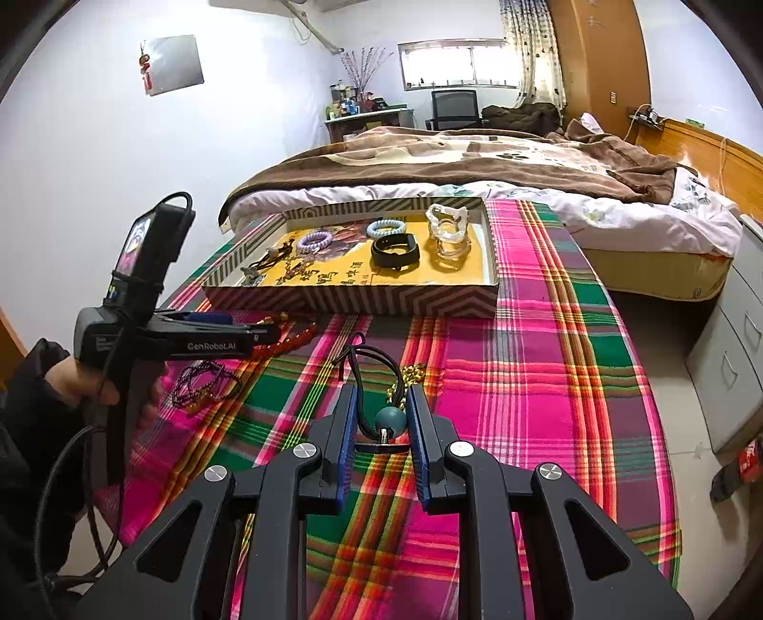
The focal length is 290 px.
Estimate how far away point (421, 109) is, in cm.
231.6
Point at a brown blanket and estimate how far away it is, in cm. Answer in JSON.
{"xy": [531, 166], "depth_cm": 83.4}
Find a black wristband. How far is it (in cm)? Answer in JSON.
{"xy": [385, 259], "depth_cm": 31.0}
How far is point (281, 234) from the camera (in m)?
0.457
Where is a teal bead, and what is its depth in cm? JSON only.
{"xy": [390, 418], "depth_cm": 11.0}
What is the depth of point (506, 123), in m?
1.853
